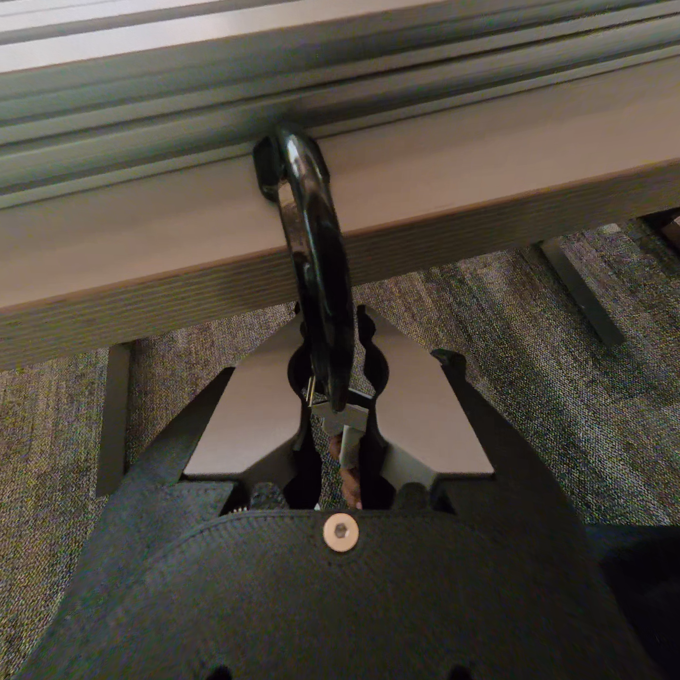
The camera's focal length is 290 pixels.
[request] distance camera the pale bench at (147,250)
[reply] About 9.0 cm
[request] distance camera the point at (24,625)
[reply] About 58.8 cm
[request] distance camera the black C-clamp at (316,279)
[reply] About 6.2 cm
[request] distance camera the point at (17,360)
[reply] About 10.1 cm
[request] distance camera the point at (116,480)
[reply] About 67.2 cm
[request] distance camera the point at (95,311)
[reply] About 9.0 cm
